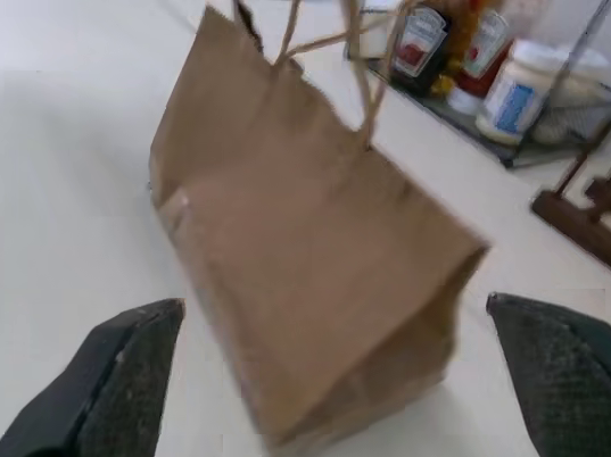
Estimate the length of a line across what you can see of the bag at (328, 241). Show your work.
Physical size ≈ 20.7 cm
Edge pixels: (227, 18), (403, 406)
Size in pixels = √((403 - 227)² + (406 - 18)²) = 426 px
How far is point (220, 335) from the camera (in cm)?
22.7
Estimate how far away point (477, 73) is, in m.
0.53
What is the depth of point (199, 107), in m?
0.24
